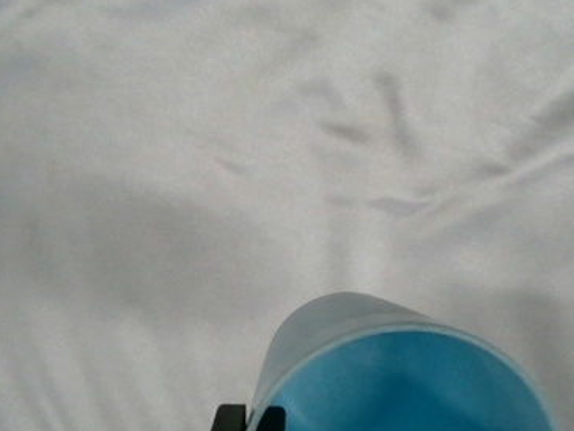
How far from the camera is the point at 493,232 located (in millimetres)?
324

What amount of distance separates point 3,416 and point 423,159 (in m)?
0.283

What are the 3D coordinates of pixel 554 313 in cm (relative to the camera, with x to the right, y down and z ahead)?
(14.6, 5.4, 32.9)

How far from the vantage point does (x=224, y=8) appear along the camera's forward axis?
0.314 metres

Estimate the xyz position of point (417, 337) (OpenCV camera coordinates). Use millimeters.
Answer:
(47, 44, 218)

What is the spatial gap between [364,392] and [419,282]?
0.383 ft

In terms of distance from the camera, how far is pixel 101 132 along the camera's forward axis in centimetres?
32.7

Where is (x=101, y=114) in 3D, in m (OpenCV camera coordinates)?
(-0.099, -0.054, 0.326)

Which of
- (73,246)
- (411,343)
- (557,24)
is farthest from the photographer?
(73,246)

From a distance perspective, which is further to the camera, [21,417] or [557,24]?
[21,417]

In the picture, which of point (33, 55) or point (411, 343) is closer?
point (411, 343)

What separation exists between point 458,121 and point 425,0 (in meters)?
0.063

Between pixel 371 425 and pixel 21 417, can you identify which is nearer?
pixel 371 425

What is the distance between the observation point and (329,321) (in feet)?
0.608

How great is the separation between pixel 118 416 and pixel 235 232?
0.426ft

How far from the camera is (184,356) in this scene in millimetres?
344

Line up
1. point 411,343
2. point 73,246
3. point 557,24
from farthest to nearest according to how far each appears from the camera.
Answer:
point 73,246, point 557,24, point 411,343

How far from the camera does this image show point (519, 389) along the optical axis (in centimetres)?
16.3

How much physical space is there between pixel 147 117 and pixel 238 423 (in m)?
0.214

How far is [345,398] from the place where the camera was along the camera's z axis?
0.226m

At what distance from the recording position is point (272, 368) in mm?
168

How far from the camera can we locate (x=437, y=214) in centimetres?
32.5
